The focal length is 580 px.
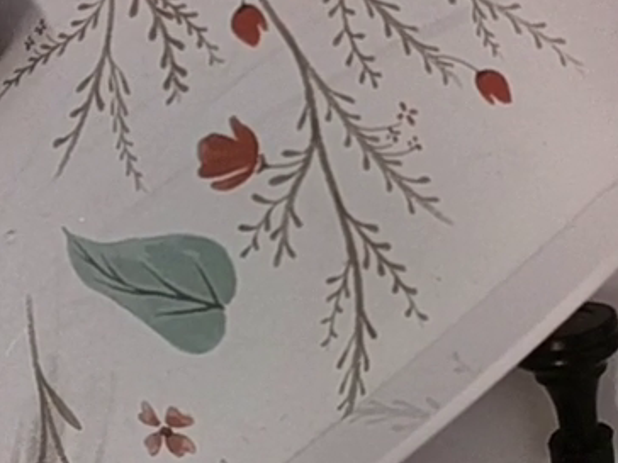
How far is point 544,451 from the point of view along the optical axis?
0.089 m

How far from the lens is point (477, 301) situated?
0.093 metres

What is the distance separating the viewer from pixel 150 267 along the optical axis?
9.8 cm

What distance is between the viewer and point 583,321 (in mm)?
81

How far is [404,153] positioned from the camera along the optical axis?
9.6 cm

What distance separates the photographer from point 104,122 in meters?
0.101

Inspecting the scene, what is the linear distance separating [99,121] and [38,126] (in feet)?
0.044

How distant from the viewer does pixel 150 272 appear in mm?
98

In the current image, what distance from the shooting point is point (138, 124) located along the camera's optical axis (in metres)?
0.100

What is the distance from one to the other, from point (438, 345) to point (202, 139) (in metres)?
0.053

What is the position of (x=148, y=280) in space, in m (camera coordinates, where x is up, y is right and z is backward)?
(-0.008, -0.028, -0.098)

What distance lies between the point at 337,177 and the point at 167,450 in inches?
2.22

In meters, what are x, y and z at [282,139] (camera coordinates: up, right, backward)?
(0.016, -0.004, -0.097)

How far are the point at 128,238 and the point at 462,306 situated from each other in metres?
0.059

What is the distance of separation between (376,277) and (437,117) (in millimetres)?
29

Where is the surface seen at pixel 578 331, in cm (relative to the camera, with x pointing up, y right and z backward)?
(-1.5, 4.0, -7.9)

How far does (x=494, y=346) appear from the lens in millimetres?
82
